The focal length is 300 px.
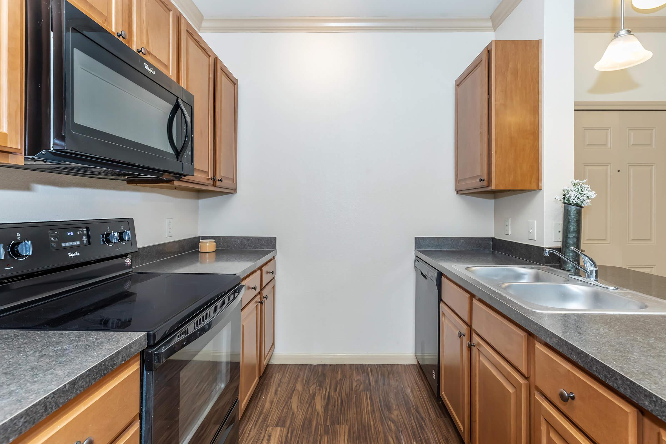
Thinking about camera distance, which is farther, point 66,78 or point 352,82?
point 352,82

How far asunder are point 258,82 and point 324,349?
2.22m

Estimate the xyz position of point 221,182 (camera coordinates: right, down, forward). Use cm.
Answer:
(-77, -27, 208)

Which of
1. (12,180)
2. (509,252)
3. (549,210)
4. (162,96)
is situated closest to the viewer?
(12,180)

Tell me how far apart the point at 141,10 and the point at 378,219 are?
1865 millimetres

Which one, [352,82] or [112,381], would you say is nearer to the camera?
[112,381]

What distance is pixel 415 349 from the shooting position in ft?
7.95

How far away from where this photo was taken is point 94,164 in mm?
1010

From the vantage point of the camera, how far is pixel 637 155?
2.33m

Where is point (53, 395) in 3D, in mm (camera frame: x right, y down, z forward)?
(-469, 292, 507)

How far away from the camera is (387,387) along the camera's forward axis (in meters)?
2.11

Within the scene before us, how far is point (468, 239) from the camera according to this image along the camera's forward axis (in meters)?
2.41

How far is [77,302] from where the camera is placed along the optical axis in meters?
1.00

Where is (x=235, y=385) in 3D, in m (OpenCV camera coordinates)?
(-0.45, 0.75, 1.39)

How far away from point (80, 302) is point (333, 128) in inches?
76.1

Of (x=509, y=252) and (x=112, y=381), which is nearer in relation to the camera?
(x=112, y=381)

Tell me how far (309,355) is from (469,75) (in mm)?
2409

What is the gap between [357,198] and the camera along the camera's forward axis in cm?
243

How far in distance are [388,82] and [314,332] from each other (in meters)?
2.10

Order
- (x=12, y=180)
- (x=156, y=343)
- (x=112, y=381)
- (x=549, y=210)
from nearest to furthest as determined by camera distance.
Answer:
(x=112, y=381), (x=156, y=343), (x=12, y=180), (x=549, y=210)

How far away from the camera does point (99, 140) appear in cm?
96

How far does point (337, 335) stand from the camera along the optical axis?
2.45m

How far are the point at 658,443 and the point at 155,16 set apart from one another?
2.14 meters
